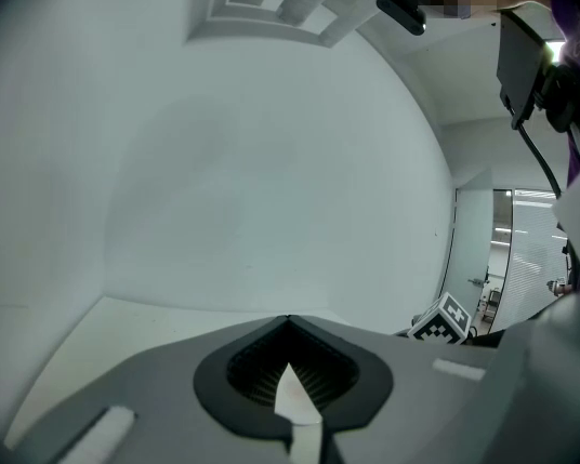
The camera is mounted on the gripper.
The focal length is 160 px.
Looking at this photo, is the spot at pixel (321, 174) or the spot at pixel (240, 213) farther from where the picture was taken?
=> the spot at pixel (321, 174)
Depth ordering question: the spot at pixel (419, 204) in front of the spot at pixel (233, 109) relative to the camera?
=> nope
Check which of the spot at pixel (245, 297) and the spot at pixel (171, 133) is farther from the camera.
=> the spot at pixel (245, 297)
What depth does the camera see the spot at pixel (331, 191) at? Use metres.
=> 0.603 m
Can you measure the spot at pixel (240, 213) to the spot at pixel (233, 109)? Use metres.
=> 0.314 m
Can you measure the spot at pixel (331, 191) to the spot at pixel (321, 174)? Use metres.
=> 0.076 m
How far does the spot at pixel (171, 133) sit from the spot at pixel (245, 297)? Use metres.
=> 0.513 m
